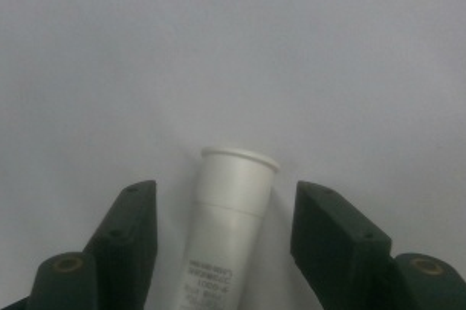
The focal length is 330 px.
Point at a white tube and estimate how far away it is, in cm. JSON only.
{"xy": [237, 171], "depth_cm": 10.0}
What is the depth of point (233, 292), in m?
0.10
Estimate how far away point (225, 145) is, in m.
0.13
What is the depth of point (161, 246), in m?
0.12
